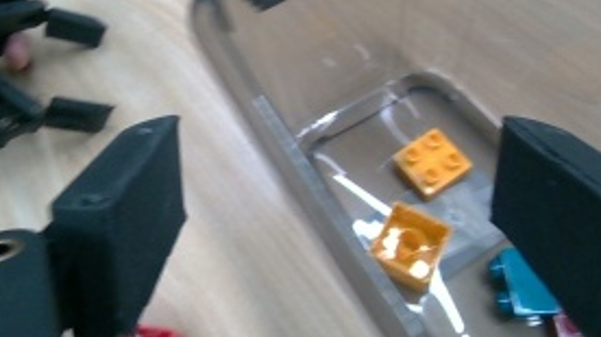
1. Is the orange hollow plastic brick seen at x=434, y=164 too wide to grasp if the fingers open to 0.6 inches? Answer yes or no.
yes
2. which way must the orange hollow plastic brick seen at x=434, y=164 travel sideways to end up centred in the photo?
left
